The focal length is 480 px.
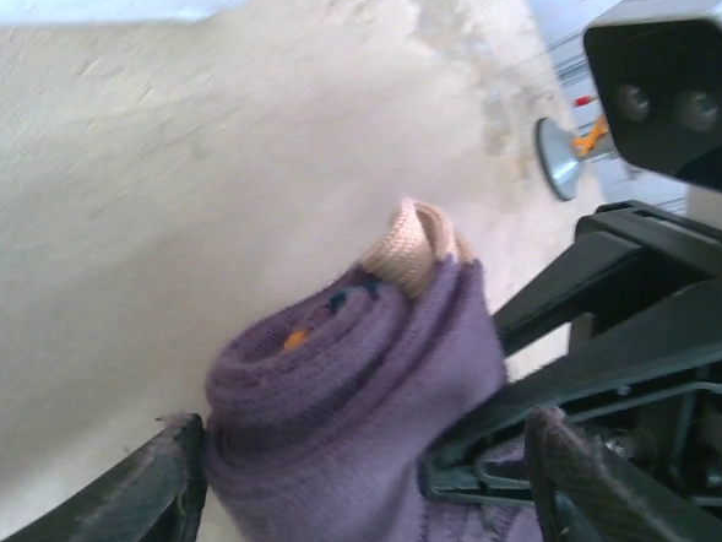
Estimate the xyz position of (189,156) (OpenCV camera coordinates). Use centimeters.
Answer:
(-5.8, -3.8, 15.9)

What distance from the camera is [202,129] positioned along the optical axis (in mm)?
165

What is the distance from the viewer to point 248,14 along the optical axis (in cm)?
19.0

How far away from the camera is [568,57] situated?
51.7 centimetres

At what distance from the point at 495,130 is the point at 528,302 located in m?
0.245

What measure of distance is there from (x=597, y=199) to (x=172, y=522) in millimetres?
516

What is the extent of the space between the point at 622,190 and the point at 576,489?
1.816ft

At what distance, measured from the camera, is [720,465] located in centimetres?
10.8

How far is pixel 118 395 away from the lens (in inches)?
5.08

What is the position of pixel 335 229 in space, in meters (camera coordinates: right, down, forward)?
(-0.011, -0.017, 0.203)

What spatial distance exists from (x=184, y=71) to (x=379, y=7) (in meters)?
0.144

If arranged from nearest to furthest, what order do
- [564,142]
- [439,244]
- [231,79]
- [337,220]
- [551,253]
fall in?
[439,244] → [231,79] → [337,220] → [551,253] → [564,142]

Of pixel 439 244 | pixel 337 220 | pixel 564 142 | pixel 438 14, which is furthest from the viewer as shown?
pixel 564 142

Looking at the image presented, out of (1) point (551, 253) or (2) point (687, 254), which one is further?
(1) point (551, 253)

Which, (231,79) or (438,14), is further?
(438,14)

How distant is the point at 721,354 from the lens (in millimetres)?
94

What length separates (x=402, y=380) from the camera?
8.3 cm

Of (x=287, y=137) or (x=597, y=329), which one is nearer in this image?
(x=597, y=329)

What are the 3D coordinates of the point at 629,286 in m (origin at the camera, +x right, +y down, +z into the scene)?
(0.073, 0.004, 0.129)

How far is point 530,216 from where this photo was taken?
35.8cm

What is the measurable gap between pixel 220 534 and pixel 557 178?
1.194 feet

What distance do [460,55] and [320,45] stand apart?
0.143 meters

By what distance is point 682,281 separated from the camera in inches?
4.63
